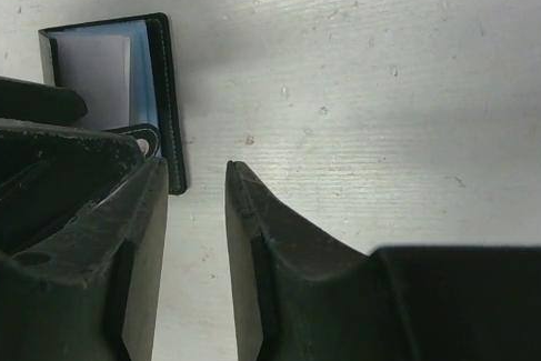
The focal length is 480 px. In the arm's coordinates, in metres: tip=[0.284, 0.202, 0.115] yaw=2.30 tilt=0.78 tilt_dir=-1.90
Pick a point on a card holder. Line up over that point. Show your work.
Card holder: at (150, 96)
Going straight down, the gripper lands at: (291, 104)
Error right in the picture ≈ -0.077 m
Error up in the picture ≈ -0.001 m
Picture right, in the arm's axes = (cos(yaw), sin(yaw)) = (cos(2.30), sin(2.30)) = (-0.666, 0.746)
Picture up, in the arm's axes = (-sin(yaw), cos(yaw)) = (-0.746, -0.666)
Move = error right × picture right + error up × picture up = -0.077 × (-0.666, 0.746) + (-0.001) × (-0.746, -0.666) = (0.052, -0.057) m
Goal = tip + move = (0.284, 0.202) + (0.052, -0.057) = (0.336, 0.145) m
Distance to move = √(0.052² + (-0.057)²) = 0.077 m
Lined up to begin with (within 0.02 m)? 0.077 ≥ 0.02, so no
